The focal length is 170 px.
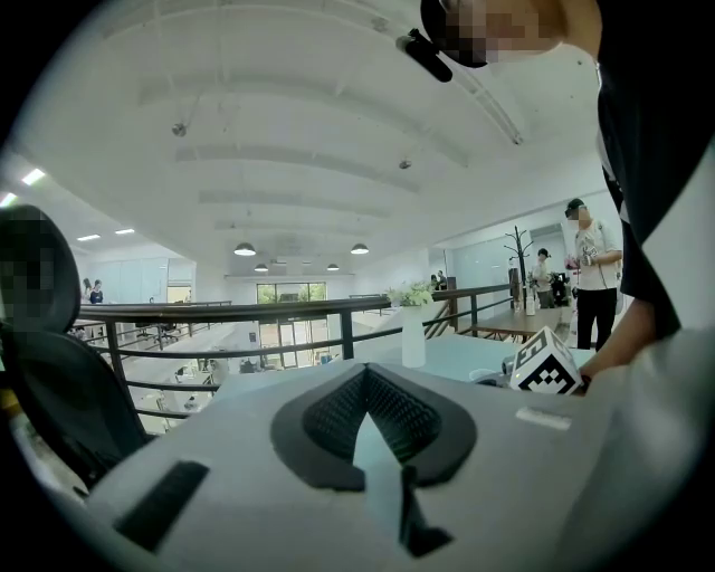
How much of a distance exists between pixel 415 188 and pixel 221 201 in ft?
16.102

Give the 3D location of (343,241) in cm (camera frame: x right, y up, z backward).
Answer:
(-71.1, 158.5, -633.5)

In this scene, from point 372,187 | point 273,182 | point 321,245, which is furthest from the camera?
point 321,245

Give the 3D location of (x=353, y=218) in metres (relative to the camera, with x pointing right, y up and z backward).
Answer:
(-0.271, 2.052, -5.142)

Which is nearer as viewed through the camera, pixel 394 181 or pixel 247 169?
pixel 247 169

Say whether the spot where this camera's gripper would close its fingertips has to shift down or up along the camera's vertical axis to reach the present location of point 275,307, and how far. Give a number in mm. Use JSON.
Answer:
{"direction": "down", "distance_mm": 65}

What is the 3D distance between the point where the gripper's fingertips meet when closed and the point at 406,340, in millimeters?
566

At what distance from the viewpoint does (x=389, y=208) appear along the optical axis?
488.4cm

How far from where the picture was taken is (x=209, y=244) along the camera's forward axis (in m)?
4.084

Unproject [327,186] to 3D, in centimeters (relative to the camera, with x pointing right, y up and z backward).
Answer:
(-82.8, 235.4, -372.3)

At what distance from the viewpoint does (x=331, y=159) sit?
293.3 cm

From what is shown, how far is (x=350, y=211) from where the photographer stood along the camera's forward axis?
470.4 cm

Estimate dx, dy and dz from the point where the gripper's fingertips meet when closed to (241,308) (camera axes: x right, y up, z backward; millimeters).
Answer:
(-571, -67, -582)

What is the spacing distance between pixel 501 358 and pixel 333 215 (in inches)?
201.60

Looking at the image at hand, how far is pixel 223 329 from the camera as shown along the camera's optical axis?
4828 mm

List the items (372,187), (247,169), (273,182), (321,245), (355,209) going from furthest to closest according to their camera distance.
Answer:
(321,245) > (355,209) > (372,187) > (273,182) > (247,169)

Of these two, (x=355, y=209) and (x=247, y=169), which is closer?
(x=247, y=169)

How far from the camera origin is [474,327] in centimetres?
132.9

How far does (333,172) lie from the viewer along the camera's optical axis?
10.758 ft

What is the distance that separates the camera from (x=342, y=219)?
5125 mm

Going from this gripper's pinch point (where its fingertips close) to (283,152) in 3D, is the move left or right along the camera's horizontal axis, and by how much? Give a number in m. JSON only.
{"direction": "left", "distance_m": 1.519}

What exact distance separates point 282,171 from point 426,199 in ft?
11.608

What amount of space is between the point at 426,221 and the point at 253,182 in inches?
170.22

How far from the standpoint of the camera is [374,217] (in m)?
5.117

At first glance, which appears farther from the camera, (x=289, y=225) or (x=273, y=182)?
(x=289, y=225)

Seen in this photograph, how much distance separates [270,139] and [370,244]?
181.88 inches

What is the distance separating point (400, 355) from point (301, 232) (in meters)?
5.436
